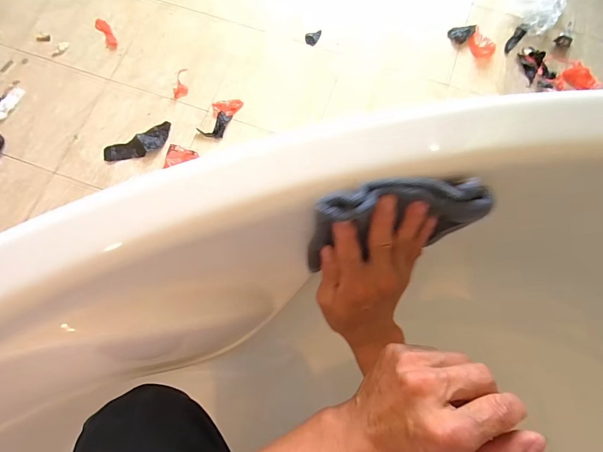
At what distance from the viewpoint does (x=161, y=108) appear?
898mm

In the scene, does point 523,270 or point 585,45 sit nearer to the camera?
point 523,270

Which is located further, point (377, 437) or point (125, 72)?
point (125, 72)

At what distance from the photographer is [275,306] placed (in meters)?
0.37

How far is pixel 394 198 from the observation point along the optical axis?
252 mm

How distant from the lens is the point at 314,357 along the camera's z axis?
61.3 cm

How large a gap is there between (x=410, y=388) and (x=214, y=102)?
34.12 inches

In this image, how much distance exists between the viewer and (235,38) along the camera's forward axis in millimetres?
954

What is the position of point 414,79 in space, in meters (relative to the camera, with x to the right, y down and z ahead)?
(0.320, -0.414, 0.942)

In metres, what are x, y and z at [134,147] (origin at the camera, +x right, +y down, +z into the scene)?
(-0.434, -0.203, 0.861)

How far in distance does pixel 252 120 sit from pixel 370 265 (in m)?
0.69

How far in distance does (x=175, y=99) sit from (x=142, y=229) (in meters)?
0.78

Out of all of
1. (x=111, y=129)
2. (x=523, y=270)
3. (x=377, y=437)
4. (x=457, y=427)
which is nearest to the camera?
(x=457, y=427)

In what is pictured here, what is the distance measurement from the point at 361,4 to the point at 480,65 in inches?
15.53

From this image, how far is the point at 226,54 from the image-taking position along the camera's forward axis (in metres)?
0.94

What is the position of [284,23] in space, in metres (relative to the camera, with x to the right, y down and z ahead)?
(-0.049, -0.596, 0.976)

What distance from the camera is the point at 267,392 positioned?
1.986 feet

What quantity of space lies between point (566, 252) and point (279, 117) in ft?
2.39

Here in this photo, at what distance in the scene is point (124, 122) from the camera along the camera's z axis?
0.89m

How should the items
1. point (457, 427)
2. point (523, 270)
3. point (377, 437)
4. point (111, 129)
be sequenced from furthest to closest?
point (111, 129), point (523, 270), point (377, 437), point (457, 427)

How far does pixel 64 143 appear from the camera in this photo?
85.3cm

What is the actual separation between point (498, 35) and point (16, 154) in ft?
4.50

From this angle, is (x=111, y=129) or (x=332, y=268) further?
(x=111, y=129)
